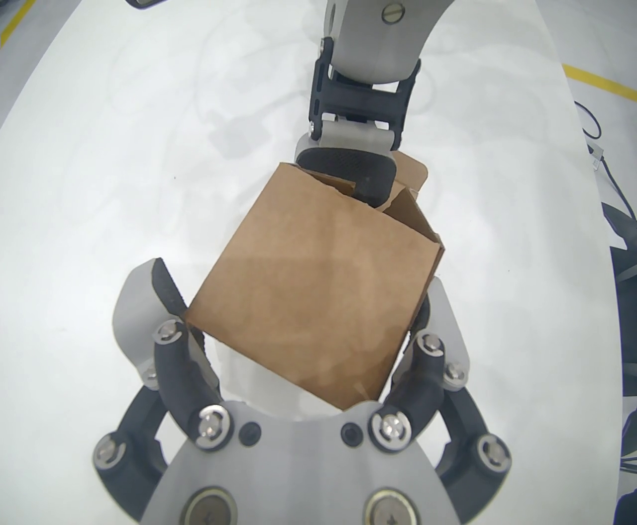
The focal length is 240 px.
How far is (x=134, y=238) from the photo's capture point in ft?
0.579

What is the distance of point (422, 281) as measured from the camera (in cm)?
9.7

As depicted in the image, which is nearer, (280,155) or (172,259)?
(172,259)

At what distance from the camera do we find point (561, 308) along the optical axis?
18.6cm

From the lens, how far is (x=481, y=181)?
0.207 metres

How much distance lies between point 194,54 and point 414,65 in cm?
22.8

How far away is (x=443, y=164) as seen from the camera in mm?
208

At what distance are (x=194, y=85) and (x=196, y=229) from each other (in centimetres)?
14.3

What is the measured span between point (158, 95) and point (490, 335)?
34.7cm

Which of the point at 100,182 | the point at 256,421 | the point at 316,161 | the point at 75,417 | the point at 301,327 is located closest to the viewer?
the point at 256,421

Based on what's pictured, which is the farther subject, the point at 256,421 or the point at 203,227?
the point at 203,227

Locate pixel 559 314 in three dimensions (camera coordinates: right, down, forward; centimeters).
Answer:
(21.3, 4.0, 18.5)

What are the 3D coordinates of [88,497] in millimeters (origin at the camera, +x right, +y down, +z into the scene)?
(-143, 153, 136)

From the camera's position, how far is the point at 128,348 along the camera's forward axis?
3.21 inches

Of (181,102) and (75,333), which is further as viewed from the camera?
(181,102)

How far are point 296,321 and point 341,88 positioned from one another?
0.111 metres

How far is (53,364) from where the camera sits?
0.154m

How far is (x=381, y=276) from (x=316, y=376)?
0.154ft

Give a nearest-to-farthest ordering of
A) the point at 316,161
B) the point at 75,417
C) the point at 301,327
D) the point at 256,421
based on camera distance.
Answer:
the point at 256,421 < the point at 301,327 < the point at 316,161 < the point at 75,417

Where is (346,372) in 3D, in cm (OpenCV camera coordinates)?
(1.6, 4.1, 9.1)

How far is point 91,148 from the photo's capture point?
19.1cm

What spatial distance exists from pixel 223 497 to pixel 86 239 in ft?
0.689

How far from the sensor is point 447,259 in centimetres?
18.9
